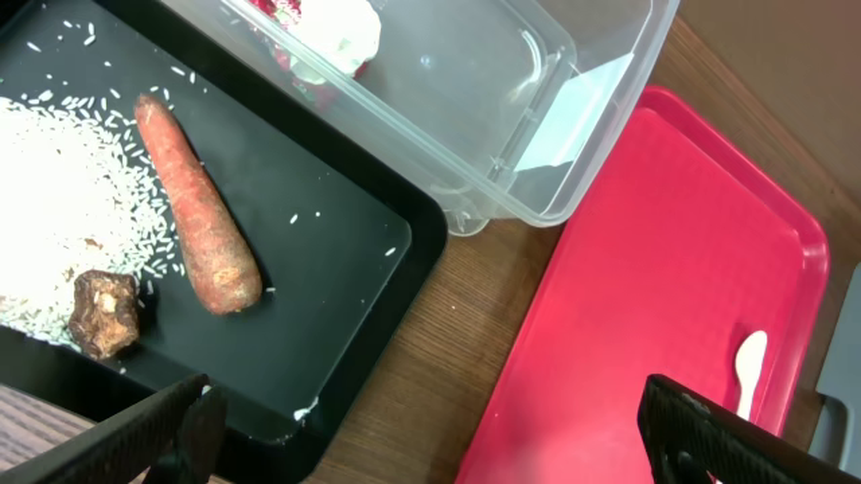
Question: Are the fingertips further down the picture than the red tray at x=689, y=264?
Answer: Yes.

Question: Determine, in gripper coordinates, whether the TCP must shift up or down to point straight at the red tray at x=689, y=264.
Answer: Go down.

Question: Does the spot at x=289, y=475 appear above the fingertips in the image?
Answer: No.

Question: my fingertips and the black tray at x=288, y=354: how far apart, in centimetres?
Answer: 19.9 centimetres.

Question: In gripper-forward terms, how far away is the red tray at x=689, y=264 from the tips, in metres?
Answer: Still 0.272 metres.

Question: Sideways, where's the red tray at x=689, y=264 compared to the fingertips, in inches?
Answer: It comes to 9.2 inches right.

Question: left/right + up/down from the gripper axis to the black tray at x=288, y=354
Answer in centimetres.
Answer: It's 8.8 centimetres left and 10.9 centimetres down.

